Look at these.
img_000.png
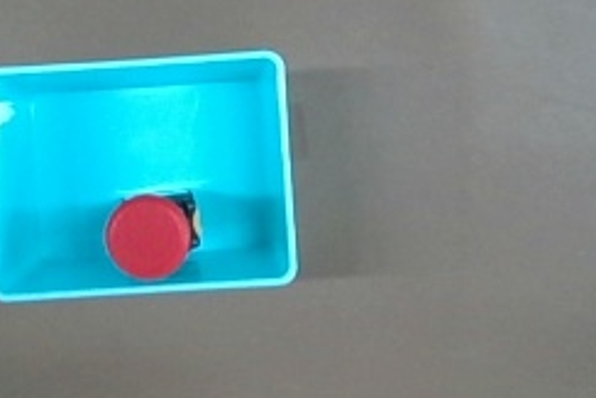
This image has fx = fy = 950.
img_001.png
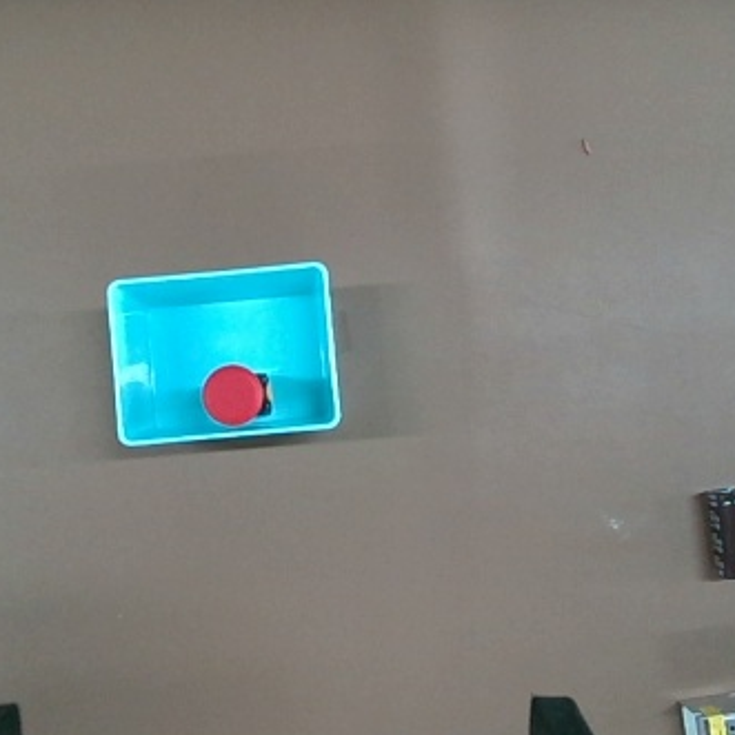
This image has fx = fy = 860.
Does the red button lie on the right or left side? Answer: Left.
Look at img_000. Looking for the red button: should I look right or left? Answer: Left.
